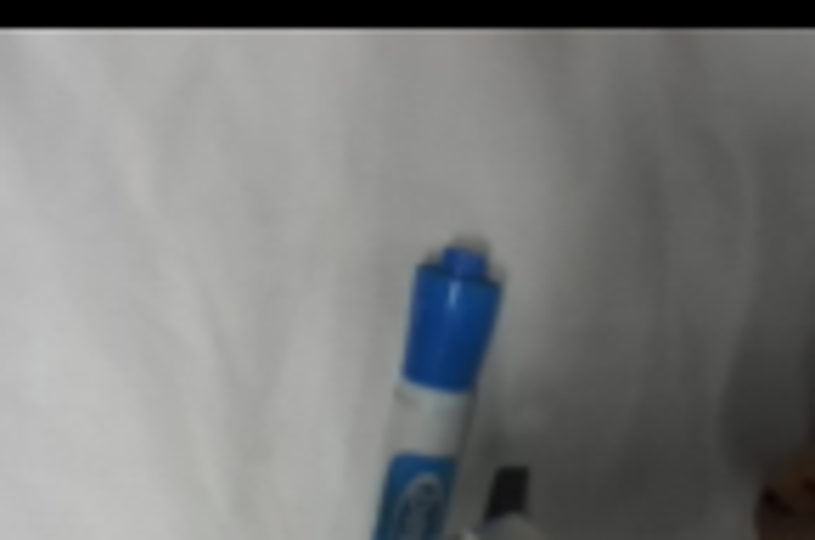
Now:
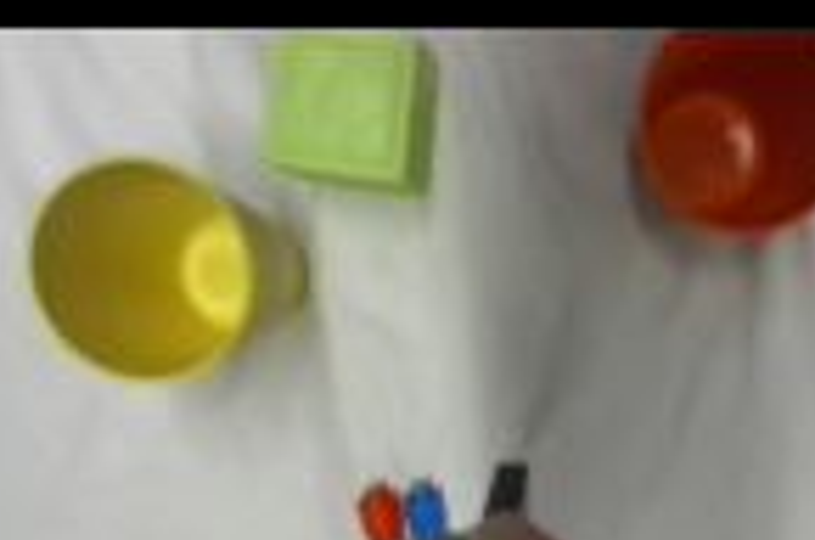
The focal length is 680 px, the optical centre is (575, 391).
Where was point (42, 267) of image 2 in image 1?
out of view
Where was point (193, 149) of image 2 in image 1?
out of view
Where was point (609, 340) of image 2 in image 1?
out of view
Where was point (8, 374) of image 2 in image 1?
out of view
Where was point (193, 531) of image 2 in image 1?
out of view
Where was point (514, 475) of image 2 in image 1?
on the gripper
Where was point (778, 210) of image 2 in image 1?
out of view
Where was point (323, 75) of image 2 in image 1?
out of view
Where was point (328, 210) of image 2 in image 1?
out of view
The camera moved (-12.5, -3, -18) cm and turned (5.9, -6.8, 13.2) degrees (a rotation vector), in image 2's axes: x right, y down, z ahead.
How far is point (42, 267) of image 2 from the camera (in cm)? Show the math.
Same point in image 1: out of view, so can't triangulate
Depth ~ 24.6 cm
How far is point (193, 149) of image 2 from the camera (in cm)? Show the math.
Same point in image 1: out of view, so can't triangulate
Depth ~ 31.0 cm
